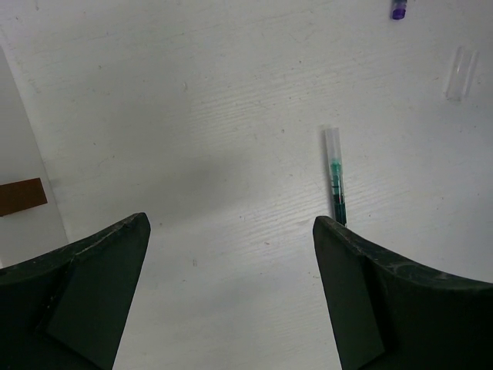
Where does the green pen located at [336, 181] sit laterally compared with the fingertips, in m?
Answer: right: 0.088 m
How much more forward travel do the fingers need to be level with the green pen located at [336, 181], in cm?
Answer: approx. 9.0 cm
